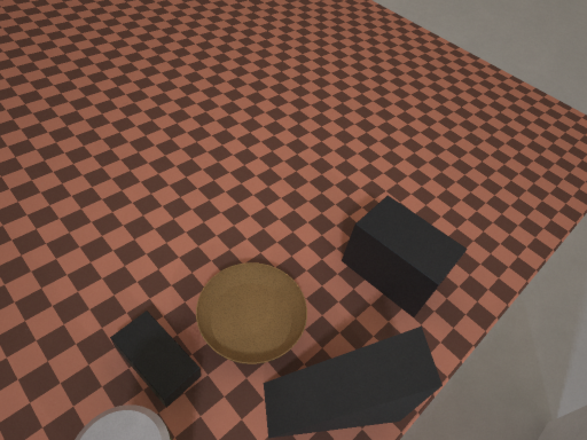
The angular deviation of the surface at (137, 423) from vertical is 90 degrees.
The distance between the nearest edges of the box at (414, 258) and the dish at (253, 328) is 7 centimeters.
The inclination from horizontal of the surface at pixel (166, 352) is 0 degrees.
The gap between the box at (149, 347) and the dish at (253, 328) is 2 centimeters.
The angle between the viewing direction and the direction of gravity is 40 degrees.
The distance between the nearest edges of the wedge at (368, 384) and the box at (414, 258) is 7 centimeters.
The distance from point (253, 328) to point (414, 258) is 17 centimeters.
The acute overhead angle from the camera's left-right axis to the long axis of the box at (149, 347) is 42 degrees.
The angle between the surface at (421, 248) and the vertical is 90 degrees.
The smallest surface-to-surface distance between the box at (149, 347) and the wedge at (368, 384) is 6 centimeters.
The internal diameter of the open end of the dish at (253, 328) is 11 centimeters.
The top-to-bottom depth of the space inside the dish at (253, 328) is 2 centimeters.
